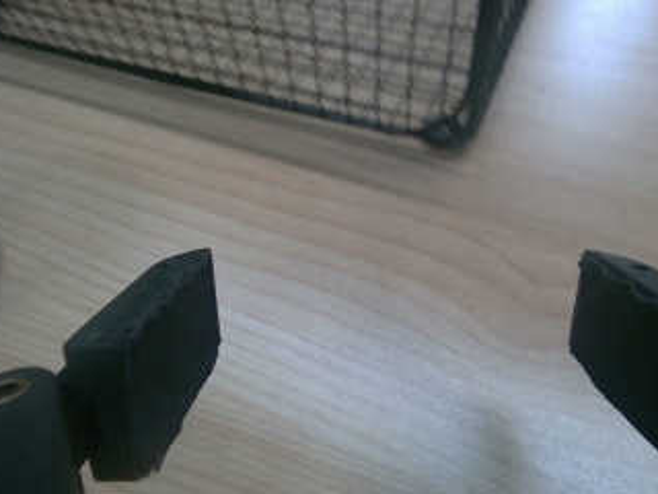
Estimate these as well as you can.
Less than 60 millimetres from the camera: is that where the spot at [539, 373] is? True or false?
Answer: False.
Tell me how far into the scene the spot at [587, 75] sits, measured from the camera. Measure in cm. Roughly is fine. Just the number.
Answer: 21
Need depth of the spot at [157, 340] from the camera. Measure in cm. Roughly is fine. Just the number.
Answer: 7
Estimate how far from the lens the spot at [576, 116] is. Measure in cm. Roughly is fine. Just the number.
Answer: 20
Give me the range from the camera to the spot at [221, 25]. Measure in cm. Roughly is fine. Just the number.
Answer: 27
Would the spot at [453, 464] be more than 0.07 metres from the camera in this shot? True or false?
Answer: True.
